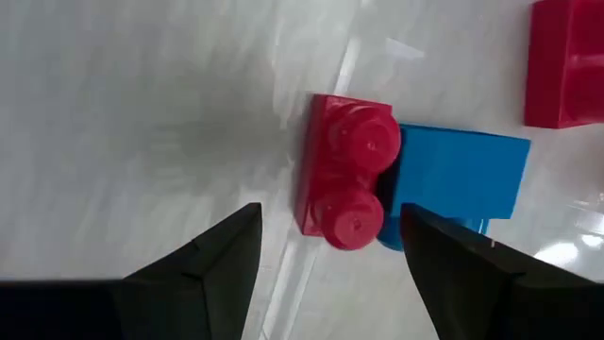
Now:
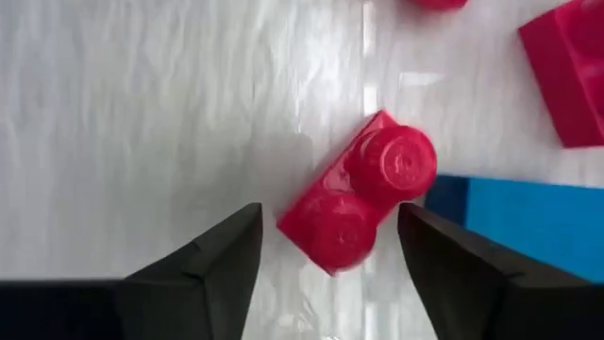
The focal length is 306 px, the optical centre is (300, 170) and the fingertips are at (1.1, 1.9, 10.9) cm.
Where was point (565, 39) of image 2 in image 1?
[569, 29]
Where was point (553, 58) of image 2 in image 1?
[551, 43]
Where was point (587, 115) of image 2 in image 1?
[555, 103]
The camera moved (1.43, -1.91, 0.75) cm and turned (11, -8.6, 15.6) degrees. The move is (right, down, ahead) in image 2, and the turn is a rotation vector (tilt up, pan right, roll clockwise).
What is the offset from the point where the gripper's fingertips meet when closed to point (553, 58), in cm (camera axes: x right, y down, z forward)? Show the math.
Match in image 1: (551, 43)
Lens distortion: small
Without the rotation = (551, 43) rotated by (-11, 8.6, -15.6) degrees = (571, 25)
Disparity in y = 25 - 58 = -33 px
Pixels from centre = 25 - 170 = -145 px
Depth = (focal length · move down - pixels from centre · move ahead) / disparity = (306 · (-1.91) - (-145) · 0.75) / (-33) = (-584.46 - (-108.75)) / (-33) = -475.71 / (-33) = 14.4 cm
Right of the camera ≈ 12.1 cm
Down from the camera ≈ -5.3 cm
From the fingertips = (right, down, depth) - fingertips = (12.1, -5.3, 14.4) - (1.1, 1.9, 10.9) = (11.0, -7.2, 3.5) cm
Between the fingers? no
